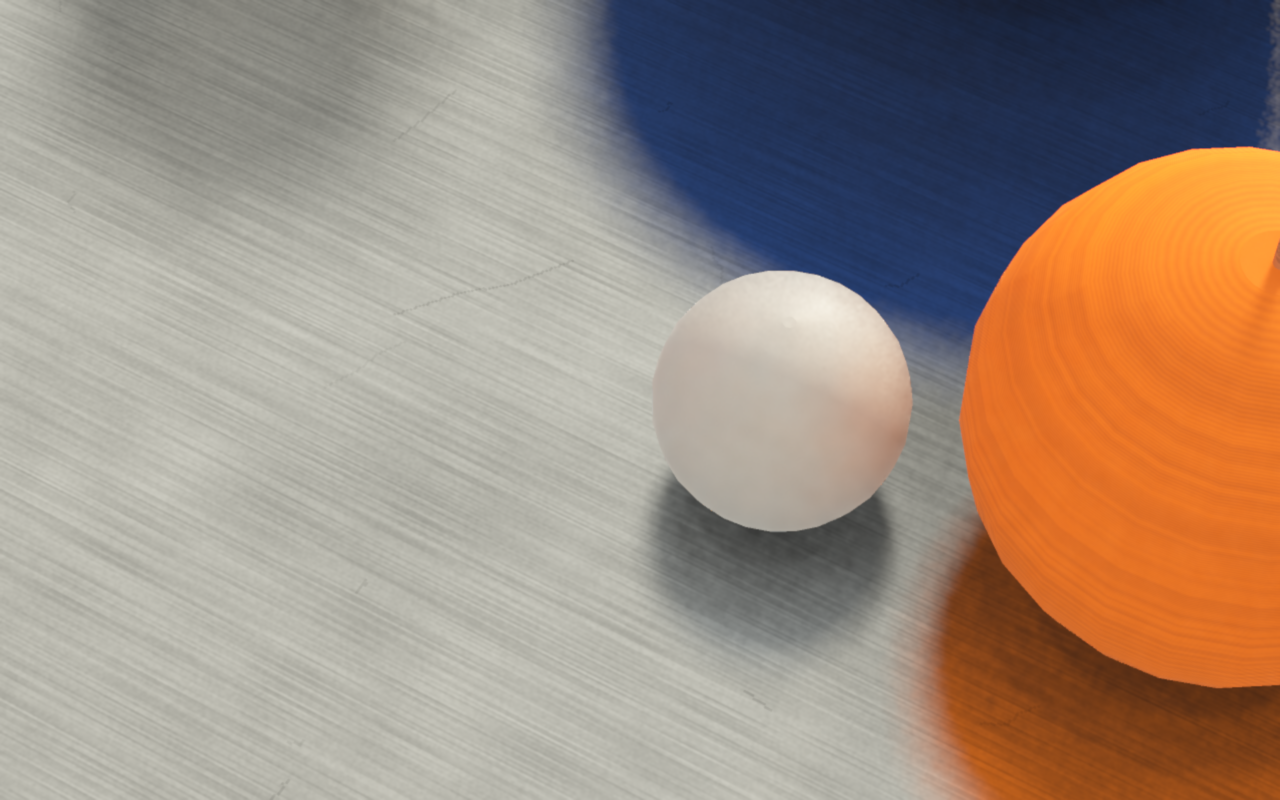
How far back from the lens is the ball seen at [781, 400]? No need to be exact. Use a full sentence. The ball seen at [781, 400] is at a depth of 44 cm.
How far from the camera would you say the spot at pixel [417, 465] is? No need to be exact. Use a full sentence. The spot at pixel [417, 465] appears at a camera distance of 48 cm.
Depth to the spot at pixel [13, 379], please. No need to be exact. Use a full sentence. The photo places the spot at pixel [13, 379] at a depth of 48 cm.
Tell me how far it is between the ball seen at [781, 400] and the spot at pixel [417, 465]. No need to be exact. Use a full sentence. In the real scene, the ball seen at [781, 400] and the spot at pixel [417, 465] are separated by 7 cm, point to point.
